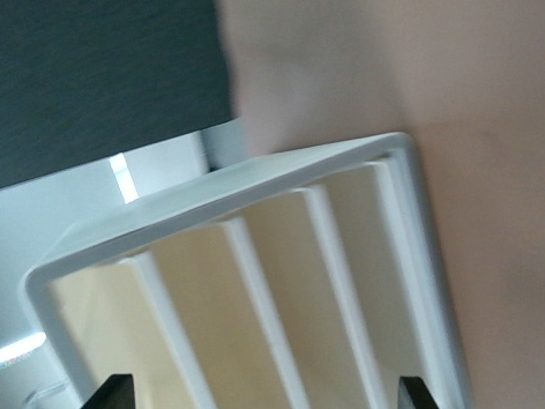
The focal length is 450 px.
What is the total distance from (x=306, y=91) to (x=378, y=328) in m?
0.260

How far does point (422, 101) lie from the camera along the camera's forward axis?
12.90 inches

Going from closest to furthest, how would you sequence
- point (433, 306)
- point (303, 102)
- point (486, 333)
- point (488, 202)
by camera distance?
point (488, 202)
point (486, 333)
point (433, 306)
point (303, 102)

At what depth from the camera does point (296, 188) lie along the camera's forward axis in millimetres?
334

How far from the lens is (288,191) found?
1.074ft

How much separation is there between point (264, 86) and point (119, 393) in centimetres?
50.8

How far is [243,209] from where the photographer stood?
329 millimetres

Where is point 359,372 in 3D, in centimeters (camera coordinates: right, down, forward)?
(7.7, 14.9, 38.3)

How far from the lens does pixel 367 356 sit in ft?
1.217

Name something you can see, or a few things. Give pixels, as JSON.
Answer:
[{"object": "top drawer", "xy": [107, 309]}]

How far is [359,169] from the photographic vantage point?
36.7cm

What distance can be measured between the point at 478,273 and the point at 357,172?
4.87 inches

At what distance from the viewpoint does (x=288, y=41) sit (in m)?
0.491

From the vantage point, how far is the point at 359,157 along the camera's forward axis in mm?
344

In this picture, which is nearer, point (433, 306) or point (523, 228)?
point (523, 228)

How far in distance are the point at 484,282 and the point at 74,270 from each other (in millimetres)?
287

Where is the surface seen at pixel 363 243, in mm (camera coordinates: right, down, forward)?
(80, 34, 389)

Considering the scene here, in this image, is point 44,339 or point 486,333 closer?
point 44,339
